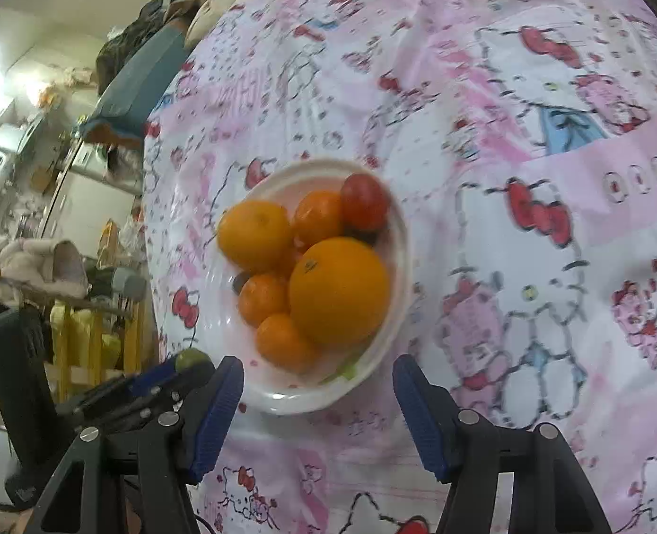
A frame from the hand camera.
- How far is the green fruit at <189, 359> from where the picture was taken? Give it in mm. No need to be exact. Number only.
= 197
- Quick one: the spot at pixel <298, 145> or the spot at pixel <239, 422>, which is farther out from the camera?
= spot at pixel <298, 145>
